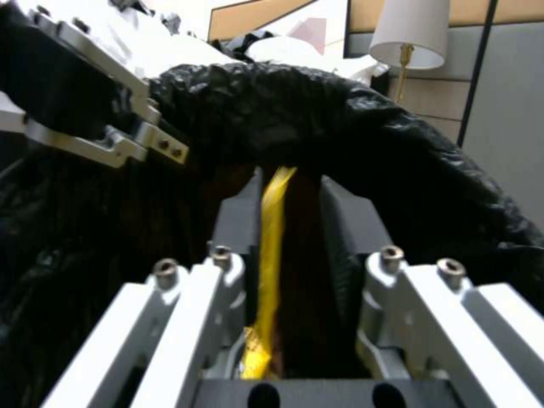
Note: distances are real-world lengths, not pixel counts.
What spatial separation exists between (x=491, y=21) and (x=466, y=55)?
111mm

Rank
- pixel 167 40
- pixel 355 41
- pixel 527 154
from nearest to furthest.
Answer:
pixel 167 40 < pixel 527 154 < pixel 355 41

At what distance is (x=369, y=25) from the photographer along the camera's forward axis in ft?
4.670

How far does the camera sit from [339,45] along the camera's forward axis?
148.3 cm

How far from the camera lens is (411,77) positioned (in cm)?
126.0

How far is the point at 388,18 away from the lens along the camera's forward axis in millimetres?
1127

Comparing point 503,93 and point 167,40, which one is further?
point 503,93

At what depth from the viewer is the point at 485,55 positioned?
3.546 ft

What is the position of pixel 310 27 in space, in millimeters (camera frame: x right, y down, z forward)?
(224, -787, 1614)

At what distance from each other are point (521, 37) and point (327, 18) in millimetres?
867

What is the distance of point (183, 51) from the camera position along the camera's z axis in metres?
0.664

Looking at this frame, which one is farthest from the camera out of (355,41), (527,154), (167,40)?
(355,41)

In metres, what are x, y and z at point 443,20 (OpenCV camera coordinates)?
(0.668, -0.546, 1.065)

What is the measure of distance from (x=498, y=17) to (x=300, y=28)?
0.974 meters

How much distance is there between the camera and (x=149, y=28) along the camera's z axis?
611 mm

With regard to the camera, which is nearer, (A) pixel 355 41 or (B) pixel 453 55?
(B) pixel 453 55

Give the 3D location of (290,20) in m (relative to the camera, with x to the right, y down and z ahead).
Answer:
(0.115, -0.873, 1.719)

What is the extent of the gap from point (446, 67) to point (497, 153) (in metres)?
0.338

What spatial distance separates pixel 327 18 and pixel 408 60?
567 mm

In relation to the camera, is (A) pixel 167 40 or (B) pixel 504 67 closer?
(A) pixel 167 40

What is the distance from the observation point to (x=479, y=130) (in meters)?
1.095

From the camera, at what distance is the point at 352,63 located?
4.275 feet

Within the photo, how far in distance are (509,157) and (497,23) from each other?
0.392 m
